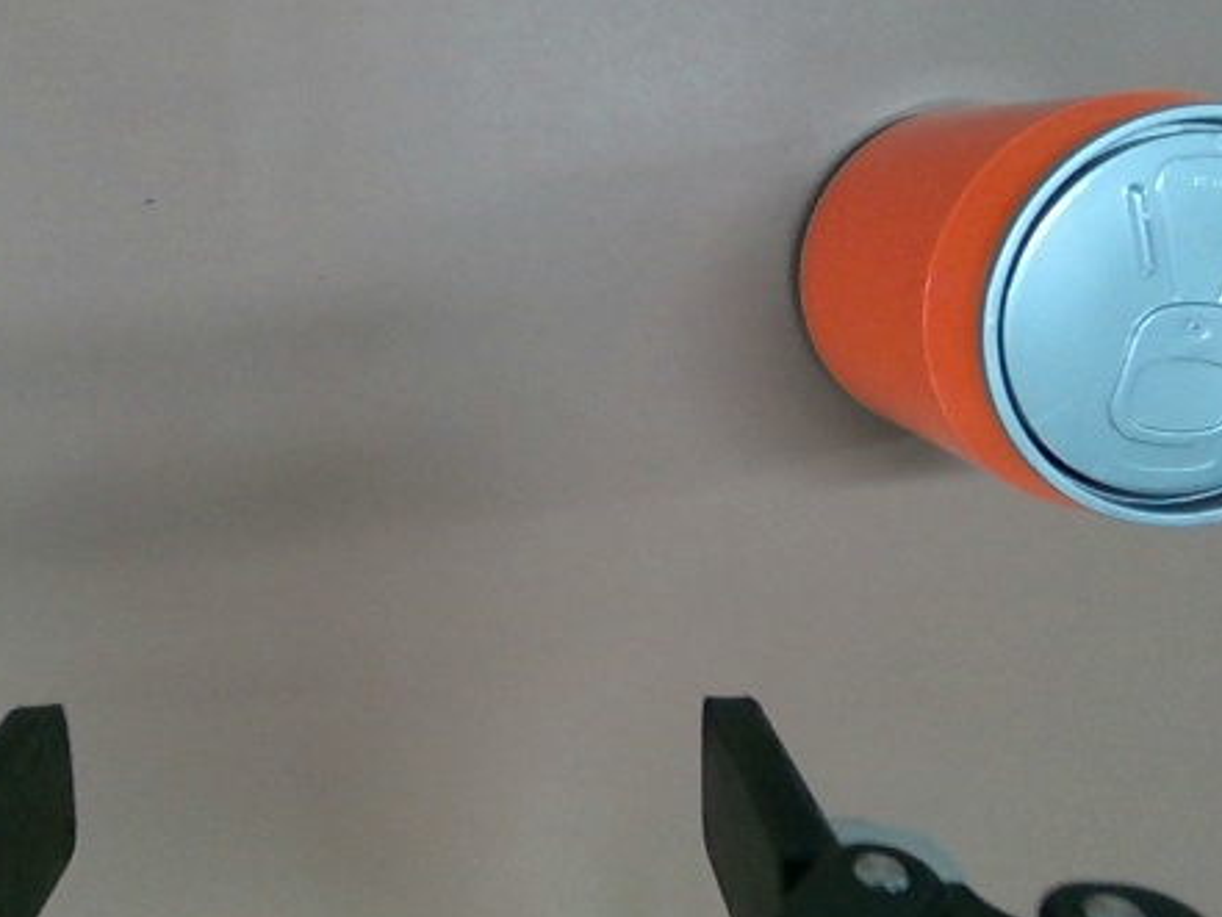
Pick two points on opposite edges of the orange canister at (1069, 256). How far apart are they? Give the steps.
True size ≈ 16.2 cm
Opposite edges: (1069, 101), (1069, 502)
Size in pixels = 502 − 101 = 401 px
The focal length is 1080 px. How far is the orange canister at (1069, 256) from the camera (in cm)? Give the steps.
Depth = focal length × true size ÷ size in pixels = 1080 × 16.2 ÷ 401 = 43.6 cm
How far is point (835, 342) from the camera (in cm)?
56.6
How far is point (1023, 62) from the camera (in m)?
0.595
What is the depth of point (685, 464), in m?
0.632
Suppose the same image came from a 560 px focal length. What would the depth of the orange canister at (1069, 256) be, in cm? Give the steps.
Depth = focal length × true size ÷ size in pixels = 560 × 16.2 ÷ 401 = 22.6 cm
